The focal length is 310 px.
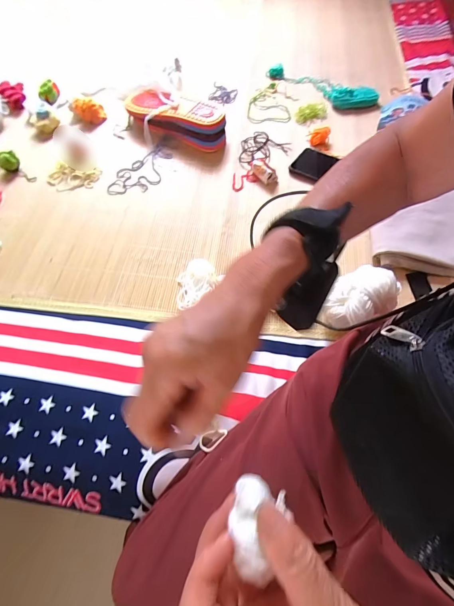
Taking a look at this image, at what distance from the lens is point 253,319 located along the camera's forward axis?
197 mm

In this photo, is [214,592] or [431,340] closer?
[214,592]

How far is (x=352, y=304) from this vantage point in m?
0.44

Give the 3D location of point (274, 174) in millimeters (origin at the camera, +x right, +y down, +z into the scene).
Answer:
(95, -258, 626)

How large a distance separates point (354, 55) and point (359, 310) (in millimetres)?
880

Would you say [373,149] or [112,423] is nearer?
[373,149]

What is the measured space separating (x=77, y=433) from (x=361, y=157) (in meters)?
0.46

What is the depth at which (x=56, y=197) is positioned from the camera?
2.112ft

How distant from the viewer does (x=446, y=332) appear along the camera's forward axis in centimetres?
21.2

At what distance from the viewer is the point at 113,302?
0.52 metres

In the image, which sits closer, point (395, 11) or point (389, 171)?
point (389, 171)

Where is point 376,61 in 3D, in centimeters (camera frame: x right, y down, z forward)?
(42.7, -68.8, 89.1)

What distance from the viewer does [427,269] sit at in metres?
0.51

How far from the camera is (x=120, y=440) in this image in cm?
41.4

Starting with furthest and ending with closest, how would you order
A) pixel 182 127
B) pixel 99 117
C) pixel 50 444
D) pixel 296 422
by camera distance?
1. pixel 99 117
2. pixel 182 127
3. pixel 50 444
4. pixel 296 422

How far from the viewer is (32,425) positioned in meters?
0.42

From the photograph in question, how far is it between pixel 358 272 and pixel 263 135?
0.43m

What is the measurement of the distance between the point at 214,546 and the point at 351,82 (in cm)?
116.0

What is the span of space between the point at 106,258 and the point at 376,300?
0.46 m

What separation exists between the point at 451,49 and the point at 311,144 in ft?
1.73

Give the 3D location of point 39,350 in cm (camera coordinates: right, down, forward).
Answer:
(-28.9, 7.3, 48.1)

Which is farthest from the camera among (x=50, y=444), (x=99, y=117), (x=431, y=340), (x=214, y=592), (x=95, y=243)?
(x=99, y=117)

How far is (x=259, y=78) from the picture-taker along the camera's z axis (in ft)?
4.28
